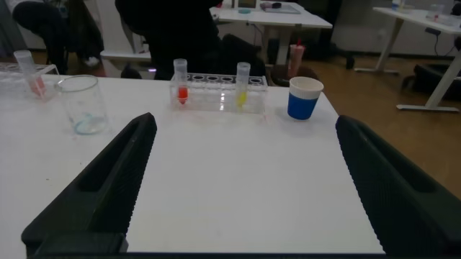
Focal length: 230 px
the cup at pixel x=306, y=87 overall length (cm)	10
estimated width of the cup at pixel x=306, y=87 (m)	0.06
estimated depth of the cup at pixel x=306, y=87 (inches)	22
